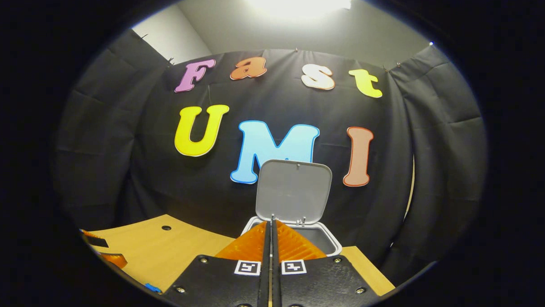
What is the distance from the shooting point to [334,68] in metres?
0.637

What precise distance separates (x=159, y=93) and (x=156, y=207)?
3.019 feet

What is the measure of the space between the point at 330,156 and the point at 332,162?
27mm

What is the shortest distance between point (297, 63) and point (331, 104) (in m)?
0.348

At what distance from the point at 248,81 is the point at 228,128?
0.319 meters

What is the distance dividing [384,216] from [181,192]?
42.22 inches

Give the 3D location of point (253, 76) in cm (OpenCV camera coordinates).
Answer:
(-9.9, -46.7, 66.8)

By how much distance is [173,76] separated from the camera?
74.3 cm

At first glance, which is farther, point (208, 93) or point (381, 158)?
point (208, 93)

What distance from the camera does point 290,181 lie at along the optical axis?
0.350 m

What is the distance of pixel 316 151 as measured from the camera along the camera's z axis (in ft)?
1.853

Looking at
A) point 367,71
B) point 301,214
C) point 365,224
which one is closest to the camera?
point 301,214

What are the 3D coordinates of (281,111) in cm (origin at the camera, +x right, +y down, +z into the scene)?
(3.9, -21.1, 60.8)

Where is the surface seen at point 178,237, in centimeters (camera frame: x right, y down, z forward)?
(-45.3, 45.0, 46.4)

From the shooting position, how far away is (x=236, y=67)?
0.696 m

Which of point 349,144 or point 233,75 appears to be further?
point 233,75

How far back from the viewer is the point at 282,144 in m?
0.565

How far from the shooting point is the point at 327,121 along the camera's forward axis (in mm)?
580

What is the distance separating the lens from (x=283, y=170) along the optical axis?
0.351 metres

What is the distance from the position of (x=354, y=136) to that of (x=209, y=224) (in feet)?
2.790

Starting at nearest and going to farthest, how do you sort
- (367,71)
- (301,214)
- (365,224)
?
1. (301,214)
2. (365,224)
3. (367,71)

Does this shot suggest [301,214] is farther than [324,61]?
No

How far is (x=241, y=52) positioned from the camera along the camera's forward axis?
0.718m
